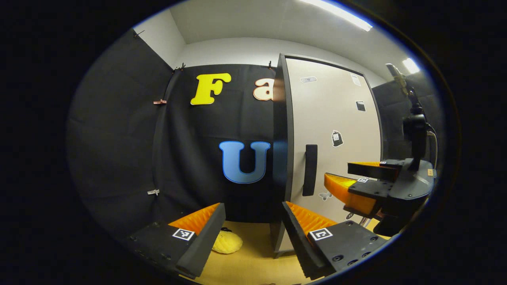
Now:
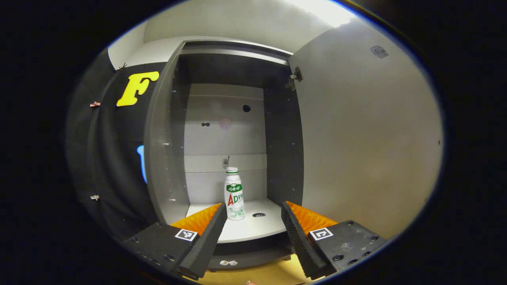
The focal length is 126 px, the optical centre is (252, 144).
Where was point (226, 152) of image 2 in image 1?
hidden
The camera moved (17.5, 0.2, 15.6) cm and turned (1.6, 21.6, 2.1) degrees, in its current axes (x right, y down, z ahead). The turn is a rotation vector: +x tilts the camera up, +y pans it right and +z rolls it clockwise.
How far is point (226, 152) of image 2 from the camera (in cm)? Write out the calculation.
Same point in image 1: hidden, so can't triangulate
Depth by eye ≈ 53.8 cm
